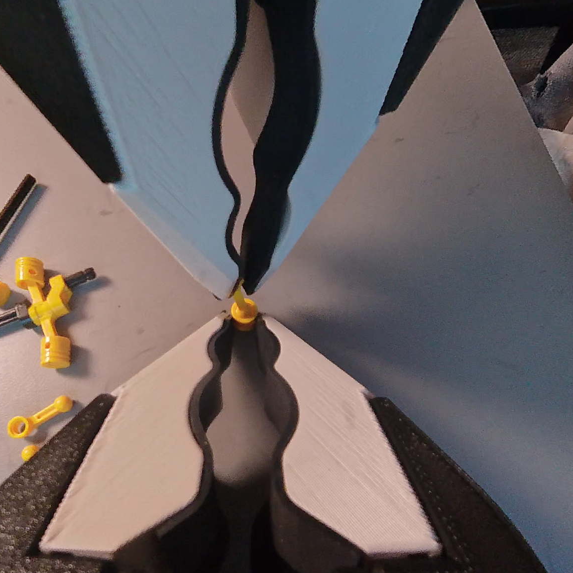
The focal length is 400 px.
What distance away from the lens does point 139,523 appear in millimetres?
59

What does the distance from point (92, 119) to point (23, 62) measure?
1.1cm

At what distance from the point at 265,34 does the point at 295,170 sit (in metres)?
0.031

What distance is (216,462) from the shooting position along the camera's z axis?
131 mm

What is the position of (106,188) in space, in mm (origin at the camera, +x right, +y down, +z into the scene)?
(-78, -40, 176)

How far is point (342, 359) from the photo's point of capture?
0.152 m

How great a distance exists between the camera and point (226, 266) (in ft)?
0.362

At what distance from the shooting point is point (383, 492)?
0.228 ft

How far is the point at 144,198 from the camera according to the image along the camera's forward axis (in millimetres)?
83

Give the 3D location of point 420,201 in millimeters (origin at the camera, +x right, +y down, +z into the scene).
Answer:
(55, -33, 185)

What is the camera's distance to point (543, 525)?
0.430 ft

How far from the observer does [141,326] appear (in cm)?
15.0

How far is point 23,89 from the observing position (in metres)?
0.060

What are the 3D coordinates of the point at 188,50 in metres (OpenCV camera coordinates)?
(-0.016, -0.035, 0.068)
